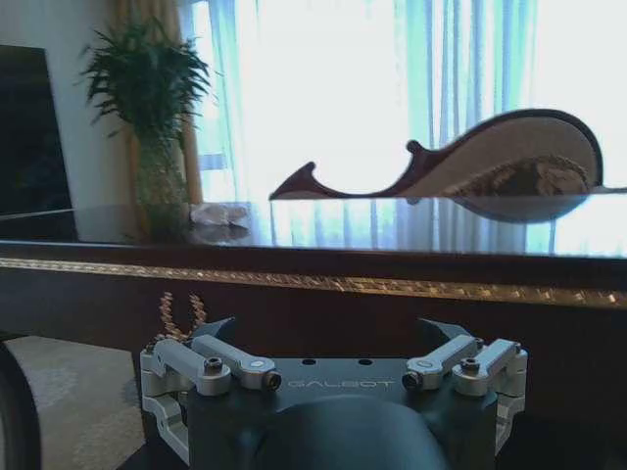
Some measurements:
distance camera point x=299, y=157
No need to be exact. -> 2.7 meters
From where this photo was taken, how far away is the sofa at x=509, y=158? No need to be exact. -> 1.7 meters
Give me the range from the camera to point x=469, y=87. No need to be exact. -> 2.3 meters
Report the depth value at point x=361, y=25. No need to be exact. -> 2.4 meters
How far away from the viewer does point x=226, y=88 sit? No need to be exact. -> 2.8 meters
Out of point x=421, y=164 and point x=371, y=18, which one is the farther away? -> point x=371, y=18
How far is point x=163, y=62 to the sofa at x=509, y=158? No need to be exact. -> 1.8 meters
